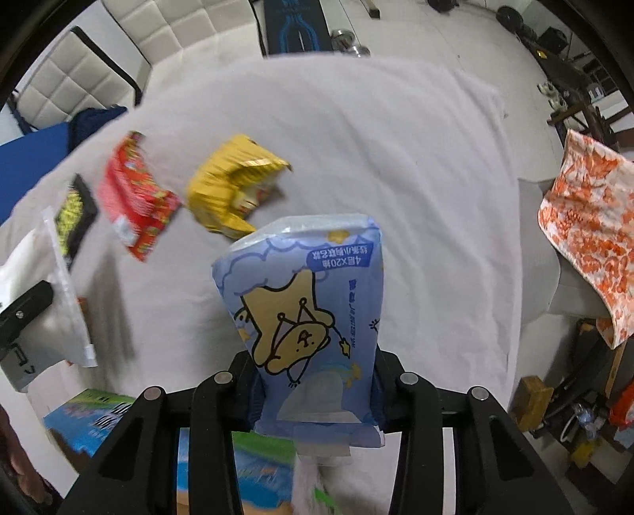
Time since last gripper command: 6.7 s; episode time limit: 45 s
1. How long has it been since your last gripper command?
It has been 6.7 s since the last gripper command.
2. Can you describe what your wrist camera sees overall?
A black gripper is at a surface covered with a white cloth, with a light blue package with a cartoon character between its jaws. Red and yellow wrappers and other packages lie around it. Beyond the cloth are a quilted white seat, an orange and white patterned fabric and a pale tiled floor.
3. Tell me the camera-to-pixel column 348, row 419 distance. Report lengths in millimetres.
Approx. 83 mm.
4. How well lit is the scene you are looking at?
Brightly and fairly evenly lit.
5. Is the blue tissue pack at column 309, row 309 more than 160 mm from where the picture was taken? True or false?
False.
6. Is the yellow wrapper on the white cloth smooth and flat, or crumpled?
The yellow wrapper is crumpled.
